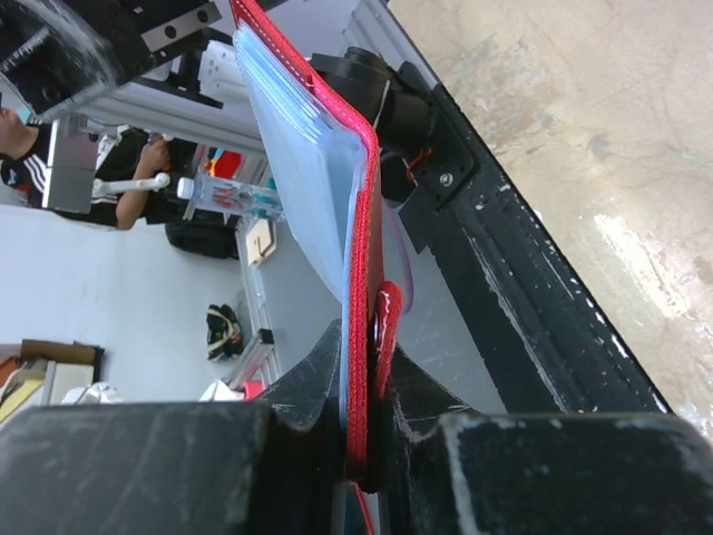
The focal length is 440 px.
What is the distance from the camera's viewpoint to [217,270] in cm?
295.4

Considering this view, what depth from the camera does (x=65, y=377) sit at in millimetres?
2102

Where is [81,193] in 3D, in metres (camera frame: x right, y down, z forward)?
(-0.746, -0.213, 1.142)

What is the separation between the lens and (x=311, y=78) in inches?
4.68

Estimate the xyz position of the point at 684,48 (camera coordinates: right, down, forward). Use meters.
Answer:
(0.213, -0.151, 0.289)

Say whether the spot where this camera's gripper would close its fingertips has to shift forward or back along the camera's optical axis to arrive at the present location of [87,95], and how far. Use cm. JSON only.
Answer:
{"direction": "forward", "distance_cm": 2.5}

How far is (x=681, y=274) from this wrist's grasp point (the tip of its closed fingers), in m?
0.243

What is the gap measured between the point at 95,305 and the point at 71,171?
1.573 m

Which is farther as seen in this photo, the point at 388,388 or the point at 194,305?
the point at 194,305

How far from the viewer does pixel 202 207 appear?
0.708 metres

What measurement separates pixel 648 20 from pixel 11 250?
2923 mm

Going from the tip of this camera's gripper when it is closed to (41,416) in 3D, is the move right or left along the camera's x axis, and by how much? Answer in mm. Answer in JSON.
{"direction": "left", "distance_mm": 24}

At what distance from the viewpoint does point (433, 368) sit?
448 mm

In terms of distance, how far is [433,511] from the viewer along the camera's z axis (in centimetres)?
3.6

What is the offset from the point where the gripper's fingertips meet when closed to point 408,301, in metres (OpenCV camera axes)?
(0.049, 0.012, 0.339)

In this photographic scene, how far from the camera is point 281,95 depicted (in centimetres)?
12.3

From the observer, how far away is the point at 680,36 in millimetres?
292

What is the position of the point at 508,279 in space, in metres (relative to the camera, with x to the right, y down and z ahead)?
(0.126, 0.004, 0.386)

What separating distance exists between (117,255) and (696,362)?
2929mm

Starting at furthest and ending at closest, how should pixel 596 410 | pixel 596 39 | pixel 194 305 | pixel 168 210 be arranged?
pixel 194 305 > pixel 168 210 > pixel 596 39 > pixel 596 410

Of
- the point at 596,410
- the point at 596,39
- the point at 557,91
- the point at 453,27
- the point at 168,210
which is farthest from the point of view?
the point at 168,210

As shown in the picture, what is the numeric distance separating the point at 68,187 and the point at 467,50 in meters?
1.062

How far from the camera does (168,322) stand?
2565 mm

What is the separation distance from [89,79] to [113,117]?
55.6cm

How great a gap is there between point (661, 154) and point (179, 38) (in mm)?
310

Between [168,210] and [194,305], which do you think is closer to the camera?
[168,210]
